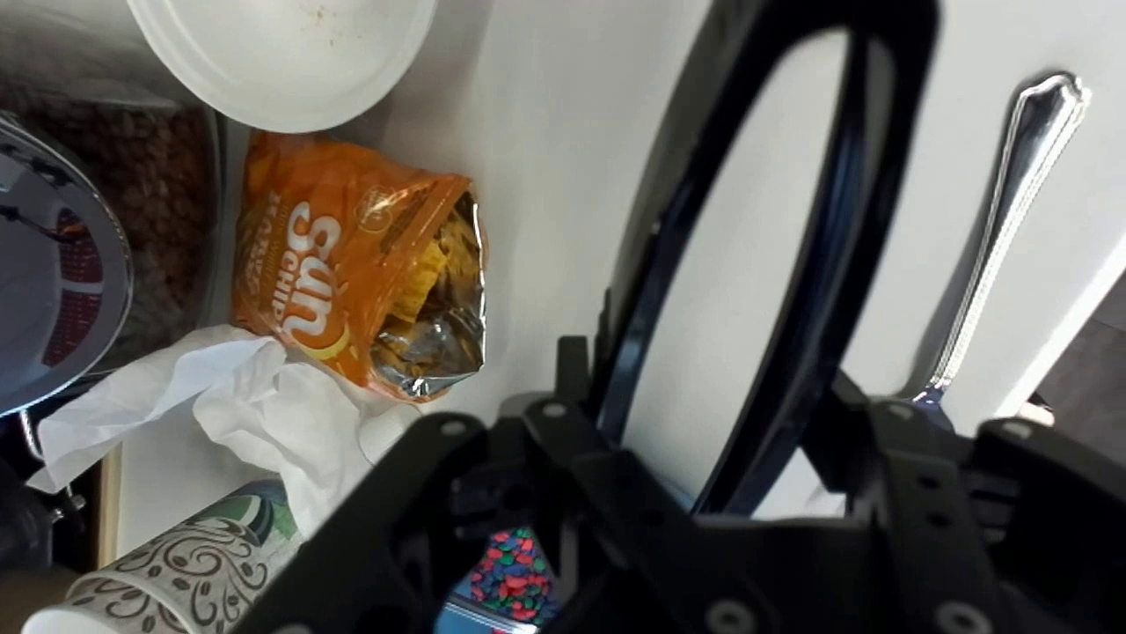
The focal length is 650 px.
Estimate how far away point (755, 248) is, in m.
0.295
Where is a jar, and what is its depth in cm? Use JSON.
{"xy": [163, 194], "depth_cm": 28.2}
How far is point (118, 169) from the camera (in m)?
0.264
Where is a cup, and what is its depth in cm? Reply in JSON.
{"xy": [202, 564], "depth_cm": 33.8}
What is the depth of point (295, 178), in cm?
28.4
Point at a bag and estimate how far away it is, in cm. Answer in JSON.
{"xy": [316, 255], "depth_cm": 27.0}
